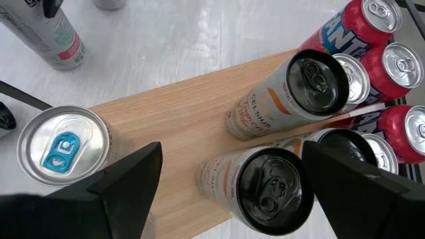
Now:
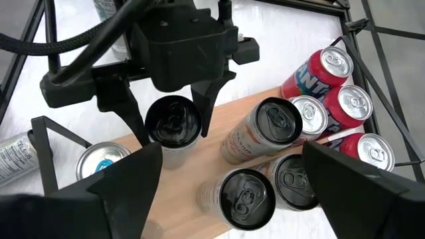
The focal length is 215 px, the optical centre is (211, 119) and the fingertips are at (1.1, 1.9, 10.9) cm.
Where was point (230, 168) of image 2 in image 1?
[239, 145]
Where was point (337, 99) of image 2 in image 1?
[380, 60]
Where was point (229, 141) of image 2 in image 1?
[239, 111]
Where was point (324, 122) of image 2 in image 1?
[364, 89]
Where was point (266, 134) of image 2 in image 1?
[300, 100]
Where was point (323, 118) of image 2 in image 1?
[364, 84]
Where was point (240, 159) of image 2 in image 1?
[250, 134]
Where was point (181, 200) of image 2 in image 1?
[176, 181]
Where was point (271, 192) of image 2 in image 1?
[307, 181]
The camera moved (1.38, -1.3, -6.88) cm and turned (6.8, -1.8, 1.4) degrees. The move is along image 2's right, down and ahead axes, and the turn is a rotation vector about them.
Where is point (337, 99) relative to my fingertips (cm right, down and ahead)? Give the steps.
Match in image 1: (380, 60)
Lens distortion: small
With the camera's turn undone = (380, 60) rotated by (-6.8, 1.8, -1.4) degrees = (385, 81)
Parallax in x = 385 - 337 = 48 px
Pixels from centre = 385 - 211 = 174 px
Depth = (focal length * move right - pixels from centre * move ahead) / parallax = (215 * 1.38 - 174 * (-6.88)) / 48 = (296.7 - (-1197.12)) / 48 = 1493.82 / 48 = 31.1 cm
Right of the camera ≈ 18.3 cm
Down from the camera ≈ -3.0 cm
From the fingertips = (right, down, depth) - fingertips = (18.3, -3.0, 31.1) - (1.1, 1.9, 10.9) = (17.2, -4.9, 20.2) cm
Between the fingers? no
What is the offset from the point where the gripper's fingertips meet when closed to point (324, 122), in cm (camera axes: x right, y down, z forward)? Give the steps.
Match in image 1: (364, 89)
Lens distortion: small
With the camera's turn undone = (364, 89) rotated by (-6.8, 1.8, -1.4) degrees = (372, 110)
Parallax in x = 372 - 324 = 48 px
Pixels from centre = 372 - 211 = 161 px
Depth = (focal length * move right - pixels from centre * move ahead) / parallax = (215 * 1.38 - 161 * (-6.88)) / 48 = (296.7 - (-1107.68)) / 48 = 1404.38 / 48 = 29.3 cm
Right of the camera = (x - centre x) * depth / focal length = (324 - 211) * 29.3 / 215 = 15.4 cm
Down from the camera = (y - centre y) * depth / focal length = (122 - 119) * 29.3 / 215 = 0.4 cm
From the fingertips = (right, down, depth) - fingertips = (15.4, 0.4, 29.3) - (1.1, 1.9, 10.9) = (14.3, -1.5, 18.4) cm
Between the fingers? no
